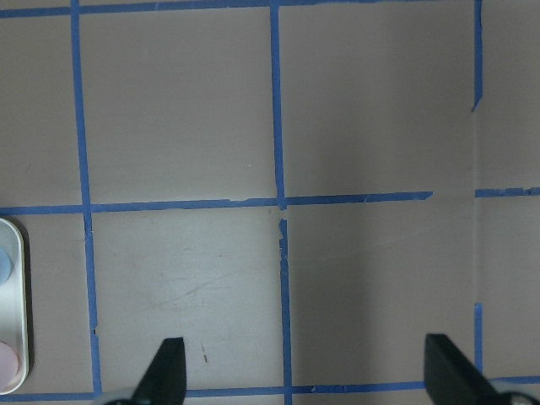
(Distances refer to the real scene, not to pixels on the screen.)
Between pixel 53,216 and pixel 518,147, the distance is 57.6 cm.
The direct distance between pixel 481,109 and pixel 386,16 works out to 16.0 cm.
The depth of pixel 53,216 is 48.3 cm.
